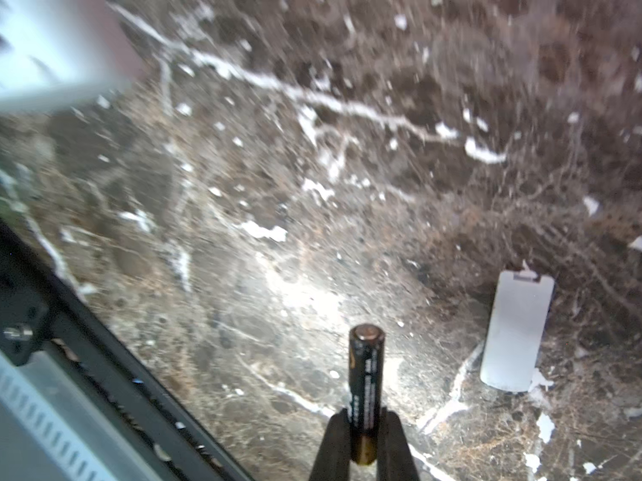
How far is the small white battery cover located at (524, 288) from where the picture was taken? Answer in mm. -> 143 millimetres
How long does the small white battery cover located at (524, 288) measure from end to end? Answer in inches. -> 2.4 inches
